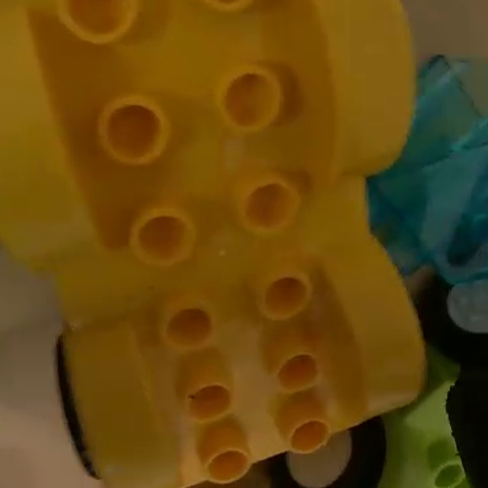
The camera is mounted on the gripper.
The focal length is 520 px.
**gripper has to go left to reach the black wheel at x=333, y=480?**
No.

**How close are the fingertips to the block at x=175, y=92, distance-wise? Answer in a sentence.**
Measured from the fingertips, the block at x=175, y=92 is 56 mm away.

